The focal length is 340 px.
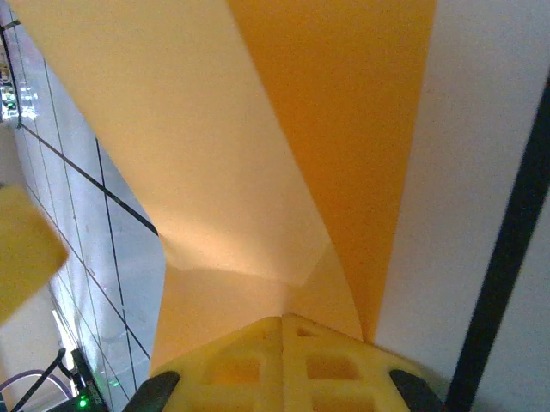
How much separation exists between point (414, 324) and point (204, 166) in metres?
0.07

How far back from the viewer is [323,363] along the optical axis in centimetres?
7.1

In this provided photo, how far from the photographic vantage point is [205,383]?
63 millimetres

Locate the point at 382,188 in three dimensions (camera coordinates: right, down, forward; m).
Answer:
(0.019, -0.004, 0.061)

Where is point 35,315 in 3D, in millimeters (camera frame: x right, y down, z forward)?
(-456, 202, 641)

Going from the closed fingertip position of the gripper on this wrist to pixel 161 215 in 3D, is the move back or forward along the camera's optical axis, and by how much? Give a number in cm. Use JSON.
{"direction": "forward", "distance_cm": 3.9}

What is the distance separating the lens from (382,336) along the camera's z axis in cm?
7.0

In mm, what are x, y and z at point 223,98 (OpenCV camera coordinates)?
(-12, -27, 83)

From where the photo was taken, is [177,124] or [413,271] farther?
[177,124]

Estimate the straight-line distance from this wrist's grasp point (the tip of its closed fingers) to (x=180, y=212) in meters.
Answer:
0.06

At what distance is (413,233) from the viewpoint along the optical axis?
0.06 meters

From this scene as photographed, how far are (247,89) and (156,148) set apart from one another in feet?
0.17

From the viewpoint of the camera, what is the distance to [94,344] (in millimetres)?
384

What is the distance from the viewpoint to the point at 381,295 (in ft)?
0.22

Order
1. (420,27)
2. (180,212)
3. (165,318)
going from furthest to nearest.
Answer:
1. (165,318)
2. (180,212)
3. (420,27)

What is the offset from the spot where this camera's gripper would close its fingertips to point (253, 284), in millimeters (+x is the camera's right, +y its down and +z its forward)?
(-8, -13, 6)

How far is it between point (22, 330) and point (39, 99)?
0.55 meters

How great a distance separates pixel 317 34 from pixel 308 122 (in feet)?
0.05

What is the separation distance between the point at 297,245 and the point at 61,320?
2.078 feet

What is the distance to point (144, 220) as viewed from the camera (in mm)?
160

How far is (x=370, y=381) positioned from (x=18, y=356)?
0.82 metres

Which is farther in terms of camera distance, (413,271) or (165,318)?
(165,318)

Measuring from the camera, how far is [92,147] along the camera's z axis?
0.652ft

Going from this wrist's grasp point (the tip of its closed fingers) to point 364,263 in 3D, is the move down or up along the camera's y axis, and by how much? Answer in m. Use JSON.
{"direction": "up", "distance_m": 0.024}

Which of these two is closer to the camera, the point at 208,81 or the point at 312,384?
the point at 312,384

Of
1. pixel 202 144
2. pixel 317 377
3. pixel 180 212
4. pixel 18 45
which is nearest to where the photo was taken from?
pixel 317 377

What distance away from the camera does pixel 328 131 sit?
0.07 m
